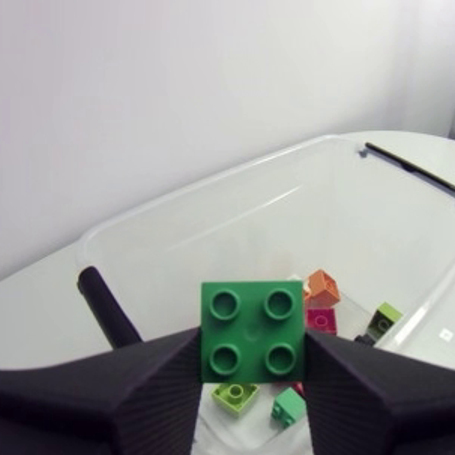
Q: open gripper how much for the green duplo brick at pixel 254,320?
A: 3.0 centimeters.
